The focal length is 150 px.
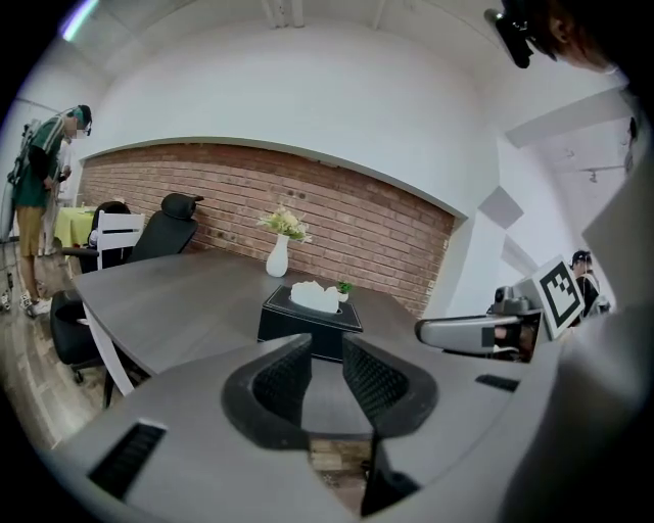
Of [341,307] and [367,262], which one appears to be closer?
[341,307]

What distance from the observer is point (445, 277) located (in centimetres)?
91.5

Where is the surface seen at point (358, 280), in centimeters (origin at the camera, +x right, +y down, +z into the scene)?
(18.6, 11.7, 95.1)

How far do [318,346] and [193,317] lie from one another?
0.29 metres

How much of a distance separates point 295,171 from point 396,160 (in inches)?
22.87

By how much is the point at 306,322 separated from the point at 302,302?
5.0cm

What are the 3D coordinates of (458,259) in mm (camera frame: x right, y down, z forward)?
(847, -11, 835)

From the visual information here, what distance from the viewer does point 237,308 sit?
37.7 centimetres

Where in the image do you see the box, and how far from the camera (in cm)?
[308, 321], 28.5 cm

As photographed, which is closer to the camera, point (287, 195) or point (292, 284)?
point (292, 284)

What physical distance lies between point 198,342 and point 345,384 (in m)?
0.29

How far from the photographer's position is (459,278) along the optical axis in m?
0.79

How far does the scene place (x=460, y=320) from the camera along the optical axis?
0.388ft

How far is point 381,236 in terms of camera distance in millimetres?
919

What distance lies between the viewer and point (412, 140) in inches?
27.70

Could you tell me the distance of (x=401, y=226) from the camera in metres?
0.92

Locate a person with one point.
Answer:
[40,194]

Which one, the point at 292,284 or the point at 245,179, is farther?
the point at 245,179

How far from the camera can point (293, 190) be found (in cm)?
84.8
